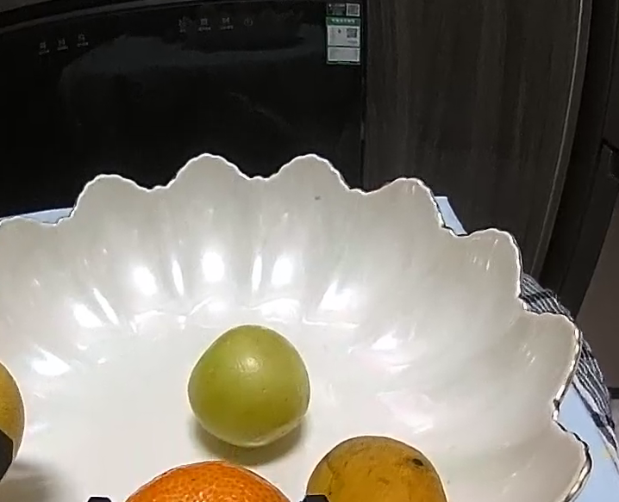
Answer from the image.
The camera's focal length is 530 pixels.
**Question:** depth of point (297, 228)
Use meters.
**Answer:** approx. 0.307 meters

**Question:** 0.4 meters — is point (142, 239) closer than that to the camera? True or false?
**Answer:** true

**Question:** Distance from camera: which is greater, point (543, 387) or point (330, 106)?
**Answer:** point (330, 106)

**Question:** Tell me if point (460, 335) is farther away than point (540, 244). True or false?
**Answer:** false

